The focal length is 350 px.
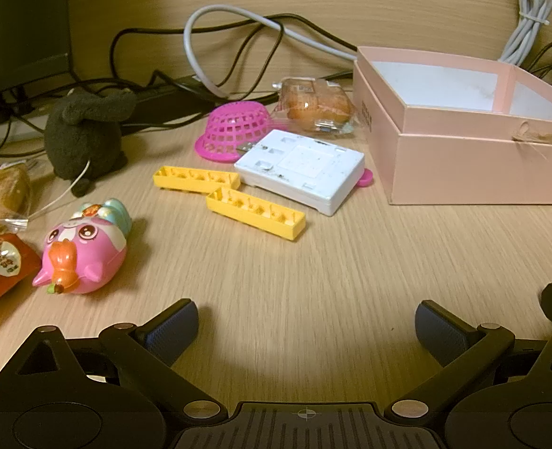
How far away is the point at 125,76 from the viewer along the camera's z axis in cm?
38.6

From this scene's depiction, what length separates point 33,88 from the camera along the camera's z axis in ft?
1.198

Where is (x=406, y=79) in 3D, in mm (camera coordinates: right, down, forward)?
(144, -164, 363)

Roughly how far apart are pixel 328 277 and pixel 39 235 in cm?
20.4

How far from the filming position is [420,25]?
0.364 meters

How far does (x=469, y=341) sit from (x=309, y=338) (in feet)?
0.242

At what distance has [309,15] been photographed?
0.359 metres

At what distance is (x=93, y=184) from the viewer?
27.1cm

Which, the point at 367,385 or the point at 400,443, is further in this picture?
the point at 367,385

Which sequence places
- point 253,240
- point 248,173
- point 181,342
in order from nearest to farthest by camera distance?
point 181,342
point 253,240
point 248,173

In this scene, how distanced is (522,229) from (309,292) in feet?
0.509

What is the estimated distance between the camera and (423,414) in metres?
0.058

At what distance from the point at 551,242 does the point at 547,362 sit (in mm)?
175

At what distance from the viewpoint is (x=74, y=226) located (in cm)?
17.7

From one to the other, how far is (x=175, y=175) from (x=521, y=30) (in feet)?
1.415

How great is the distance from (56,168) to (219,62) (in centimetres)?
22.7

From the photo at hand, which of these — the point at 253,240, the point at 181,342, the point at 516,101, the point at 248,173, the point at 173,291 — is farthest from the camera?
the point at 516,101

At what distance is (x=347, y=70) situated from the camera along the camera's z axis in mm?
403

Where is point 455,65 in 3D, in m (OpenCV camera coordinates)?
(0.203, -0.185, 0.348)

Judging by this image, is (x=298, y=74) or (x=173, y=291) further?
(x=298, y=74)

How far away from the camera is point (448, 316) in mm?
118

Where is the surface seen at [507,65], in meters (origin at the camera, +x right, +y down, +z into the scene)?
(0.270, -0.192, 0.332)

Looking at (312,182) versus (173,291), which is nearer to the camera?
(173,291)
